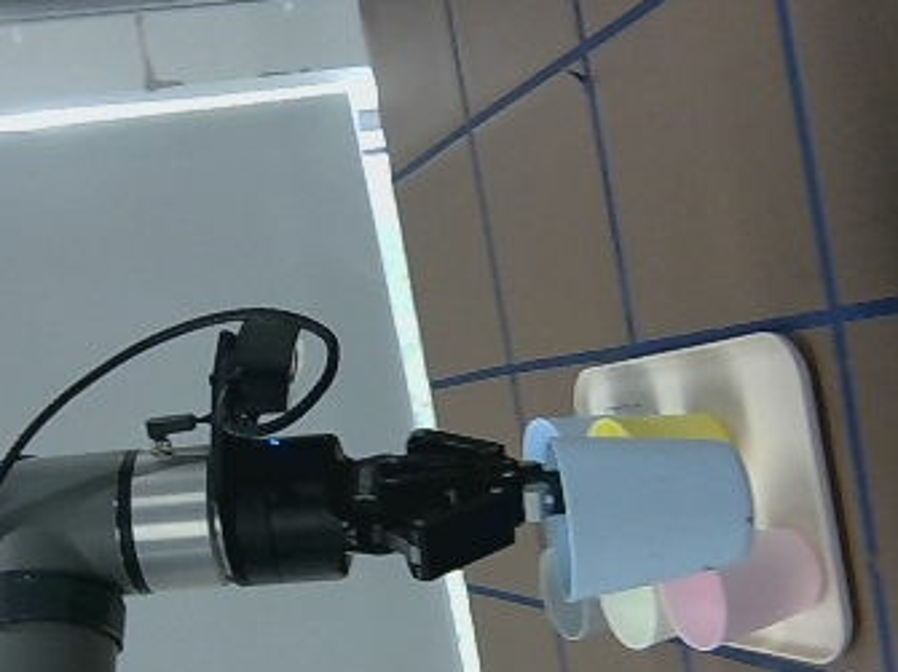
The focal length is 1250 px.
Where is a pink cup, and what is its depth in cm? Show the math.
Position in the image: (717, 606)
Edge pixels: (674, 623), (814, 553)
Apparent size = √((814 − 674)² + (623 − 553)²) = 157 px
Physical size ≈ 10.3 cm
Distance from the camera = focal length × physical size ÷ apparent size = 1250 × 10.3 ÷ 157 = 82.0 cm
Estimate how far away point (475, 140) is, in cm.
125.0
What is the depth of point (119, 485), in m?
0.616
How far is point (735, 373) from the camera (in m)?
0.874
